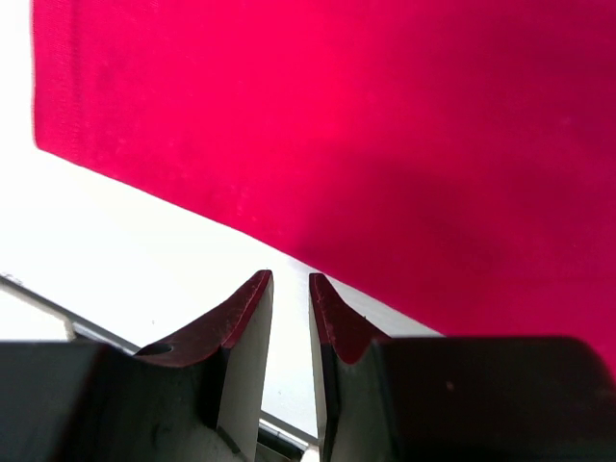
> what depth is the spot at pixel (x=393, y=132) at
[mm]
Maybe 130 mm.
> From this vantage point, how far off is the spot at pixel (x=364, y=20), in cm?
About 11.7 cm.
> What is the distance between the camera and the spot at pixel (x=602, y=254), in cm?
It's roughly 12.4 cm from the lens.
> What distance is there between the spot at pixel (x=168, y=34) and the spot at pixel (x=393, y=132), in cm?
Approximately 9.3 cm.
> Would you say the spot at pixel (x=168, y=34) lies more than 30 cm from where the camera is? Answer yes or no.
no
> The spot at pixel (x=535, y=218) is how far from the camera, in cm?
Its depth is about 12.7 cm.
